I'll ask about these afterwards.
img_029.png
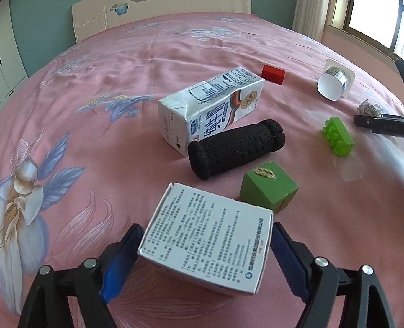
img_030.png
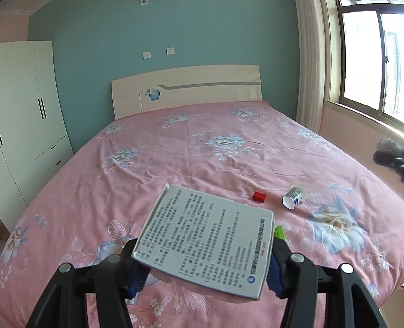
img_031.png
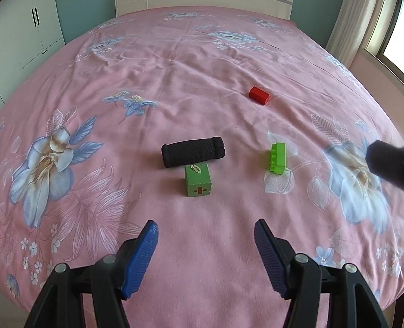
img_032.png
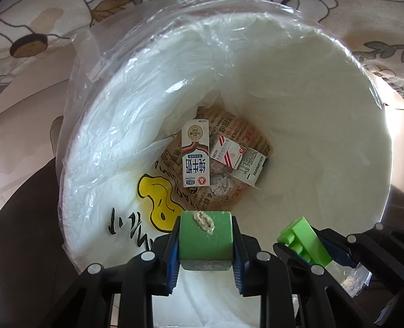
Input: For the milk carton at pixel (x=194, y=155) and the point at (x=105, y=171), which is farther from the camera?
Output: milk carton at pixel (x=194, y=155)
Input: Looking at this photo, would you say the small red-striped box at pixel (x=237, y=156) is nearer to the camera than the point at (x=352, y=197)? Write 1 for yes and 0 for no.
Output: 0
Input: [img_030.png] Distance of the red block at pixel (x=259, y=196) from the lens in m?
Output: 0.567
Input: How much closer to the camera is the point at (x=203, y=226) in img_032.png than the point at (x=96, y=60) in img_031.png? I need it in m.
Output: 0.400
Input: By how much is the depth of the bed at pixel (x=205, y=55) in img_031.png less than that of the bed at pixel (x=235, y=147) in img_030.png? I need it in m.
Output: 0.466
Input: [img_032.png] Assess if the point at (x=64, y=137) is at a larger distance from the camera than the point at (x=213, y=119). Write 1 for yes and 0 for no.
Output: 0
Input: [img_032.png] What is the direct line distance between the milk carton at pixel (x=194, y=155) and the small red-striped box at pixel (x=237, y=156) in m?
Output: 0.075
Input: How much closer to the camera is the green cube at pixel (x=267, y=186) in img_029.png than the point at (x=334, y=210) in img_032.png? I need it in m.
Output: 0.041
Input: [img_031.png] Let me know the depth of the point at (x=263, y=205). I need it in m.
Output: 0.222
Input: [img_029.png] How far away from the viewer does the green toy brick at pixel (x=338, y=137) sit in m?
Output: 0.158
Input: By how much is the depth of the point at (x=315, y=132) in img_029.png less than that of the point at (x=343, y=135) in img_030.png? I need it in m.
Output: 1.230
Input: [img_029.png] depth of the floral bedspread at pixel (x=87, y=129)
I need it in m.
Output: 0.199
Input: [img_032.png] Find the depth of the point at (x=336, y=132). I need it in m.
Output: 0.144
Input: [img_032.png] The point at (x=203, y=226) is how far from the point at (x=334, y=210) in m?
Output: 0.161
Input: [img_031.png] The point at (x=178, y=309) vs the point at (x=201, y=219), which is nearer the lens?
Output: point at (x=178, y=309)
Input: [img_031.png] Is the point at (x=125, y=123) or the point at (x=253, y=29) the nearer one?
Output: point at (x=125, y=123)
